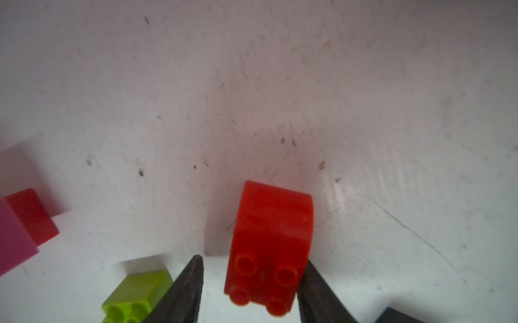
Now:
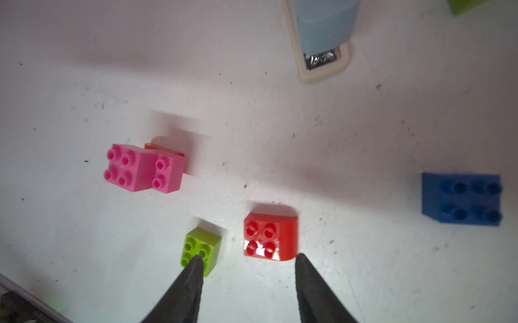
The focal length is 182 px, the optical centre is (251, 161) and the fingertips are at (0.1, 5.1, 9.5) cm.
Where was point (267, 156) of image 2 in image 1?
[136, 99]
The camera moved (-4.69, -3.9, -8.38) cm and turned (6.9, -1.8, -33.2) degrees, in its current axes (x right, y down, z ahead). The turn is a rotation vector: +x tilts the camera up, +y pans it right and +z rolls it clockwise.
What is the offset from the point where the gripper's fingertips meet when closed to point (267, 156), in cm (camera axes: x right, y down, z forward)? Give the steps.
Match in image 1: (136, 99)
Lens distortion: small
Without the rotation = (136, 99) rotated by (-6.9, 1.8, 33.2) degrees = (192, 75)
Parallax in y = 75 - 156 = -81 px
Pixels from centre = 75 - 161 = -86 px
Depth = (focal length · move down - pixels from centre · move ahead) / parallax = (182 · (-3.9) - (-86) · (-8.38)) / (-81) = (-709.8 - 720.68) / (-81) = -1430.48 / (-81) = 17.7 cm
Right of the camera = (x - centre x) · depth / focal length = (267 - 251) · 17.7 / 182 = 1.6 cm
Down from the camera = (y - centre y) · depth / focal length = (156 - 161) · 17.7 / 182 = -0.5 cm
From the fingertips = (right, down, depth) - fingertips = (1.6, -0.5, 17.7) - (0.1, 5.1, 9.5) = (1.5, -5.6, 8.2) cm
Would closing now pinch that exact spot? no
